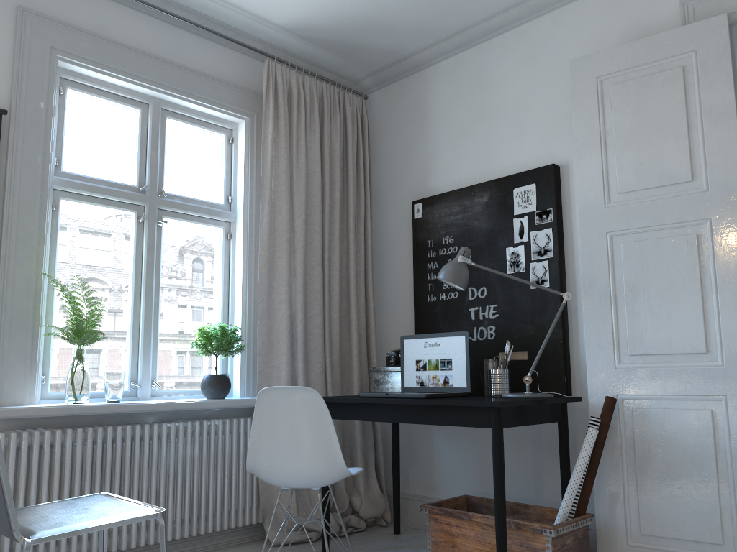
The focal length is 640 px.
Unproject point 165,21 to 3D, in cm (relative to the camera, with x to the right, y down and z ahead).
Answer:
(-109, -142, 341)

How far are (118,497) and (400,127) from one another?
2764mm

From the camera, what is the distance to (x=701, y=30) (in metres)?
2.71

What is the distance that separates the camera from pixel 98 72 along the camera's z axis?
3.12 meters

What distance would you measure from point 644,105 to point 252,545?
2.85m

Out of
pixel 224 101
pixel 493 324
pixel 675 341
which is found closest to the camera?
pixel 675 341

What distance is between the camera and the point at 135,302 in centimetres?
323

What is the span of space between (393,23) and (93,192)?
1.86 m

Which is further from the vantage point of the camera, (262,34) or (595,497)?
(262,34)

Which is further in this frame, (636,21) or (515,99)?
(515,99)

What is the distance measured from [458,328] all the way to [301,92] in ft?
5.41

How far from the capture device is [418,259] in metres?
3.77

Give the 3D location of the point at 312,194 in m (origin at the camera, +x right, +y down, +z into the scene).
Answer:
(-0.32, -0.54, 3.70)

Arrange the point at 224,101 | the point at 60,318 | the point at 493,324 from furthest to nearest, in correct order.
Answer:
the point at 224,101, the point at 493,324, the point at 60,318

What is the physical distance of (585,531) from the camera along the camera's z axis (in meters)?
2.62

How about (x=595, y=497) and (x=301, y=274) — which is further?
(x=301, y=274)

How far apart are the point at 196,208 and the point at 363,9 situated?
4.63 feet

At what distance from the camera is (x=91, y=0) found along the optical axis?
314 cm

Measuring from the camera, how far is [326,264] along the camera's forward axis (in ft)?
12.1

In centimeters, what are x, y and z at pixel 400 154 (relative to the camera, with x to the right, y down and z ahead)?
(20, -85, 404)

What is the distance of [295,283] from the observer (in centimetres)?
352

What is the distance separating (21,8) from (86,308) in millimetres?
1392

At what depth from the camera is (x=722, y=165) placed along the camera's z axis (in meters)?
2.61
